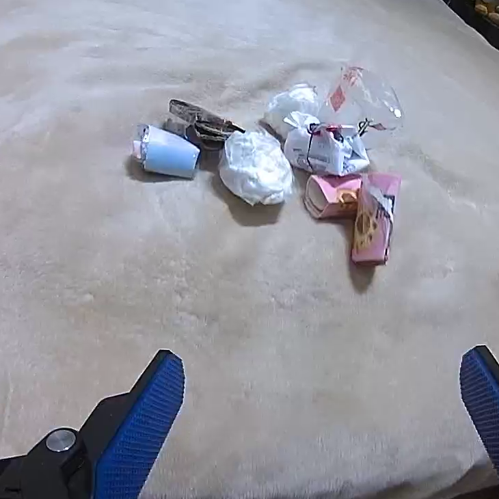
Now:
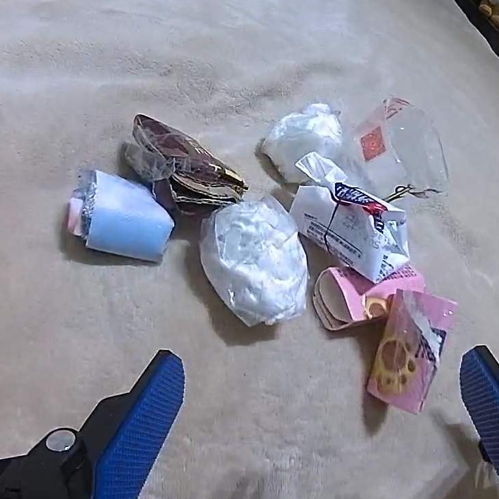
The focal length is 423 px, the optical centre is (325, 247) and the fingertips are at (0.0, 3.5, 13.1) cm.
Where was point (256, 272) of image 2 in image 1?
[253, 168]
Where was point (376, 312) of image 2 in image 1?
[347, 199]
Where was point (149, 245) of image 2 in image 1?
[185, 164]
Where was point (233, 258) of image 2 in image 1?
[238, 163]
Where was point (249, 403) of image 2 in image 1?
[257, 259]
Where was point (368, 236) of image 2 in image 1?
[332, 146]
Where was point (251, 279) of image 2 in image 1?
[250, 173]
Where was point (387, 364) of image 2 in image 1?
[360, 232]
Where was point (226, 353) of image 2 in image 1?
[240, 229]
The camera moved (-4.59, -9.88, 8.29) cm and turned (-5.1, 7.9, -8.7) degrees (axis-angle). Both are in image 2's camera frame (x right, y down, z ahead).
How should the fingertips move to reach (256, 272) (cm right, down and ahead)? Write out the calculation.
Same point in image 1: (253, 168)
Lens distortion: small
With the camera's turn undone = (253, 168) rotated by (5.1, -7.9, 8.7) degrees = (206, 110)
Disparity in y = 110 - 272 = -162 px
Pixels from centre = 110 - 247 = -137 px
Depth = (focal length * move down - pixels from centre * move ahead) / disparity = (423 * (-9.88) - (-137) * 8.29) / (-162) = (-4179.24 - (-1135.73)) / (-162) = -3043.51 / (-162) = 18.8 cm
Right of the camera = (x - centre x) * depth / focal length = (256 - 325) * 18.8 / 423 = -3.1 cm
Down from the camera = (y - centre y) * depth / focal length = (272 - 247) * 18.8 / 423 = 1.1 cm
From the fingertips = (right, down, depth) - fingertips = (-3.1, 1.1, 18.8) - (0.0, 3.5, 13.1) = (-3.1, -2.4, 5.7) cm
Between the fingers? no
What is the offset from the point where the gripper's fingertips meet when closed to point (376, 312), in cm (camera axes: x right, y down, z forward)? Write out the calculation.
Same point in image 1: (347, 199)
Lens distortion: small
With the camera's turn undone = (347, 199) rotated by (5.1, -7.9, 8.7) degrees = (299, 160)
Disparity in y = 160 - 312 = -152 px
Pixels from centre = 160 - 247 = -87 px
Depth = (focal length * move down - pixels from centre * move ahead) / disparity = (423 * (-9.88) - (-87) * 8.29) / (-152) = (-4179.24 - (-721.23)) / (-152) = -3458.01 / (-152) = 22.8 cm
Right of the camera = (x - centre x) * depth / focal length = (376 - 325) * 22.8 / 423 = 2.7 cm
Down from the camera = (y - centre y) * depth / focal length = (312 - 247) * 22.8 / 423 = 3.5 cm
From the fingertips = (right, down, depth) - fingertips = (2.7, 3.5, 22.8) - (0.0, 3.5, 13.1) = (2.7, 0.0, 9.7) cm
Between the fingers? no
